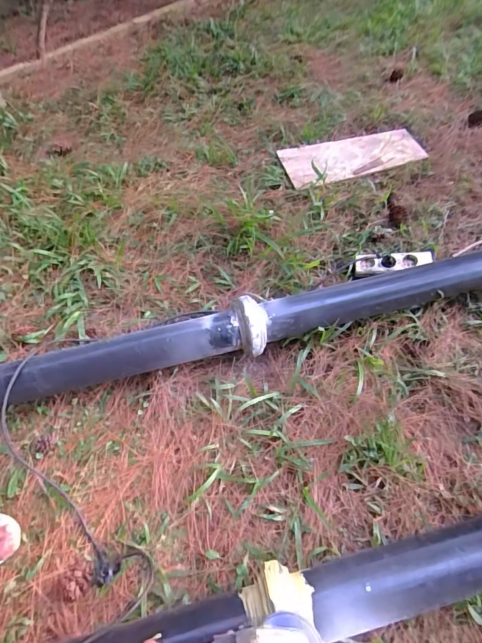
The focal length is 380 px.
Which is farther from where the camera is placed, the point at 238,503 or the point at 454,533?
the point at 238,503

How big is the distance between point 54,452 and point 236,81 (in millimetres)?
1586

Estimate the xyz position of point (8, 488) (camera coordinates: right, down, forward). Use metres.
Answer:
(-0.446, 0.321, 0.724)

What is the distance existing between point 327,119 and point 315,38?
2.548 feet

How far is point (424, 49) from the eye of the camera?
5.684 ft

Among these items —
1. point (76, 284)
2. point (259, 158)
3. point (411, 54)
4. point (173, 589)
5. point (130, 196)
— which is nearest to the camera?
point (173, 589)

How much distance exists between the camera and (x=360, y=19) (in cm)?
193.6

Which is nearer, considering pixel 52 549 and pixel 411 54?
pixel 52 549

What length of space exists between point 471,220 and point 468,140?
41.6 centimetres

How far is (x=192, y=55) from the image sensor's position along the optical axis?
1.777 m

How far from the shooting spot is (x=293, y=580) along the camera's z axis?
0.534 metres

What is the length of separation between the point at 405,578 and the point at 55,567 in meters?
0.569

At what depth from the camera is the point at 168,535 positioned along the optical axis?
686 mm

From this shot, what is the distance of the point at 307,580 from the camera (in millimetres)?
536

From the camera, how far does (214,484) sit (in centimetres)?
72.0

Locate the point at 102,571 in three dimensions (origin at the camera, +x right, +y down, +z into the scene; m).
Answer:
(-0.235, 0.424, 0.640)

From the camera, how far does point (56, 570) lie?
0.651m

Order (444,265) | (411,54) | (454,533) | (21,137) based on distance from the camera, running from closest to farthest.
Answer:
(454,533)
(444,265)
(21,137)
(411,54)

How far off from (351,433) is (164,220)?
0.775 meters

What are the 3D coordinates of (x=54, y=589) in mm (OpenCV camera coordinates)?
(-316, 455, 640)

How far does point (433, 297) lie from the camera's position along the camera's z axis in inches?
33.60

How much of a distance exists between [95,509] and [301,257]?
0.760 m

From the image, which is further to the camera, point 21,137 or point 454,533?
point 21,137
